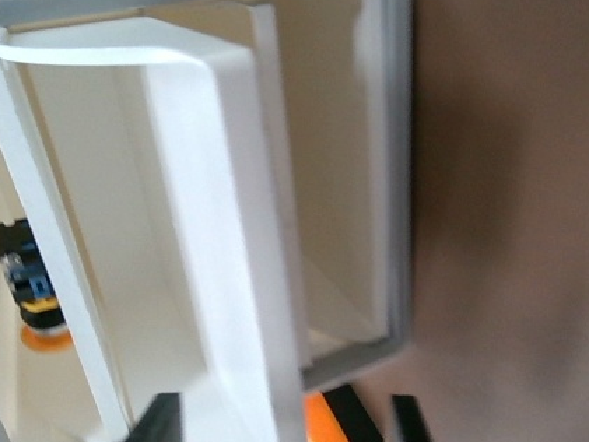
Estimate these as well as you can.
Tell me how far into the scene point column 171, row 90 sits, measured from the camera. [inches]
Around 8.3 in
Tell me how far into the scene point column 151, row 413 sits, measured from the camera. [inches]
Around 5.6 in
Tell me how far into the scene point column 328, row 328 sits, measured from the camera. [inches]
Around 17.1 in
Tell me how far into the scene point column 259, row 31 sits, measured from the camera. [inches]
Around 11.4 in
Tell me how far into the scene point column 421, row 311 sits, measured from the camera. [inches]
Around 15.4 in
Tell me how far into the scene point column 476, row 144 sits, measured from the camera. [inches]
Around 11.7 in
